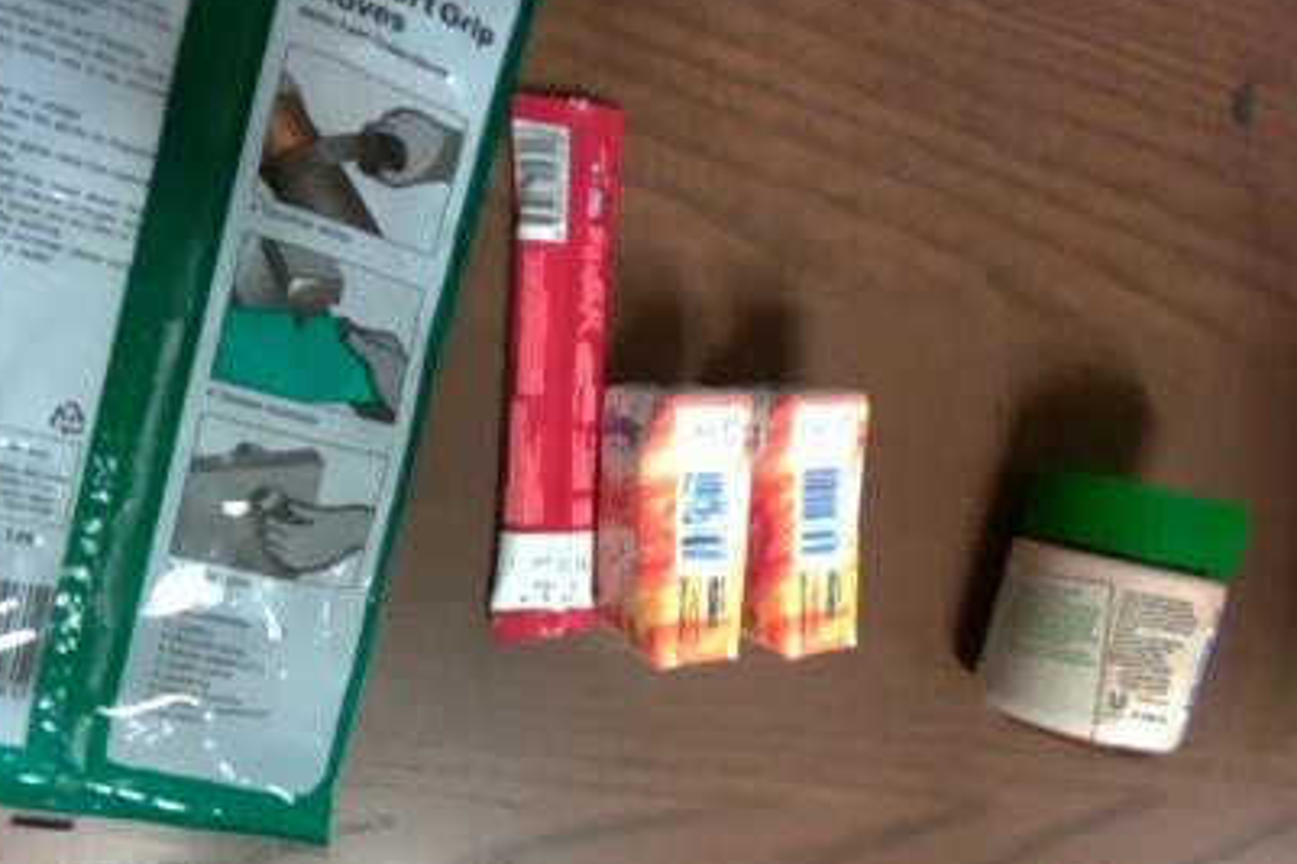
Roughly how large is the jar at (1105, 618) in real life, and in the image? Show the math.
Real size ~ 8.1 cm
Edge pixels: (1070, 734), (1146, 487)
Size in pixels = sqrt((1146 - 1070)**2 + (734 - 487)**2) = 258 px
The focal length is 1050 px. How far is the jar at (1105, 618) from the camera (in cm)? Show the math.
Distance from the camera = focal length * real size / size in pixels = 1050 * 8.1 / 258 = 33.0 cm
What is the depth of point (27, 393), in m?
0.26
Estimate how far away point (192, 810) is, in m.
0.29
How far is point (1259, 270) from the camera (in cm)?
38.6
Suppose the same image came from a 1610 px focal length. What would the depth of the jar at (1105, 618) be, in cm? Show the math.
Distance from the camera = focal length * real size / size in pixels = 1610 * 8.1 / 258 = 50.5 cm
